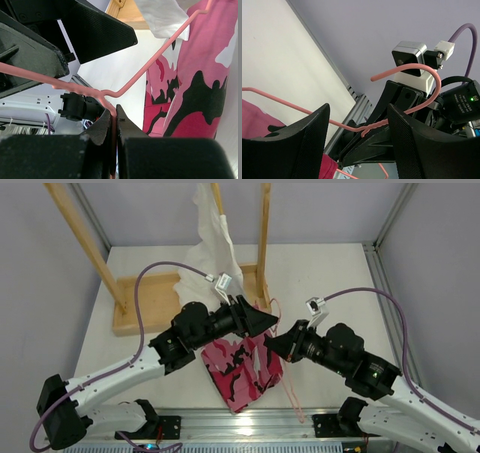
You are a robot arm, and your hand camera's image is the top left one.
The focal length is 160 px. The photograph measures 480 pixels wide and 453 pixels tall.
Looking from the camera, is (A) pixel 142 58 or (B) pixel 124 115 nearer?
(B) pixel 124 115

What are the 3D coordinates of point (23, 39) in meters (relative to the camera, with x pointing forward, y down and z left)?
(0.084, -0.027, 0.052)

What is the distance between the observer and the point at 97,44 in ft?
0.471

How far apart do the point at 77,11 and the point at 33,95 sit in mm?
392

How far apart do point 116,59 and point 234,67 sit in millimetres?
375

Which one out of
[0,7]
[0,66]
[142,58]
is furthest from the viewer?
[142,58]

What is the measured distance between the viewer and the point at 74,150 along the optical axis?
3.2cm

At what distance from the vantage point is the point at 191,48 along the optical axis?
232 millimetres

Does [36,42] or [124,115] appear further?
[124,115]

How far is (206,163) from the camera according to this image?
1.21 inches

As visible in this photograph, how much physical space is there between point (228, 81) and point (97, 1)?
67.4 centimetres

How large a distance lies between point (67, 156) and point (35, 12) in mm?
160

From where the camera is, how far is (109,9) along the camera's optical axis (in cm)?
63.3

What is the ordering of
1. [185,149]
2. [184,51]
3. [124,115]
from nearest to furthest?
[185,149]
[124,115]
[184,51]

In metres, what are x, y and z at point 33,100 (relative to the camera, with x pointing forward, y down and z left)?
(0.457, 0.032, 0.248)

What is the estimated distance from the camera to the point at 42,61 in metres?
0.086

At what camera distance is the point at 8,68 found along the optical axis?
0.080 meters

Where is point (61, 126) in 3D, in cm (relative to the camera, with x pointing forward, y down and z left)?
(77.9, 18.0, 28.5)

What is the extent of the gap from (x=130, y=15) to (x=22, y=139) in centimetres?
63.1

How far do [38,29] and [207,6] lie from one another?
22.1 cm

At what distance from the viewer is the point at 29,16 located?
5.65 inches

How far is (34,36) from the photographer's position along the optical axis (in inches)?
3.35

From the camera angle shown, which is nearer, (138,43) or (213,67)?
(213,67)
